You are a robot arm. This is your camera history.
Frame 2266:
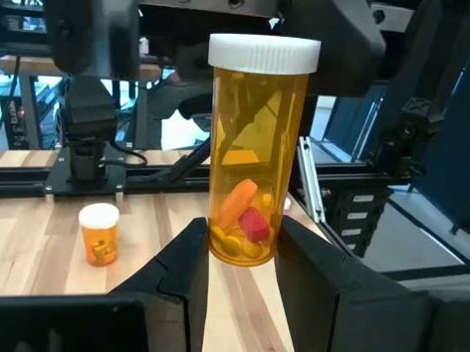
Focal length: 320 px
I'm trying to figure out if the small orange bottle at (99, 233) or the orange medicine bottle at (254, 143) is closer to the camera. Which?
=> Depth-wise, of the small orange bottle at (99, 233) and the orange medicine bottle at (254, 143), the nearer is the orange medicine bottle.
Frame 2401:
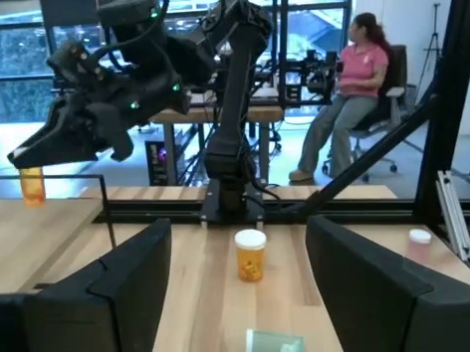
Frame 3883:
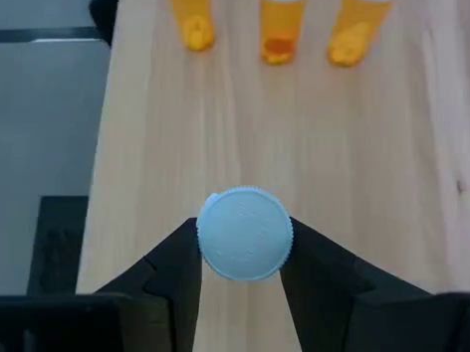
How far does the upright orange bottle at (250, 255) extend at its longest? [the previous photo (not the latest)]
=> Based on the photo, the length of the upright orange bottle at (250, 255) is estimated at 7.8 centimetres.
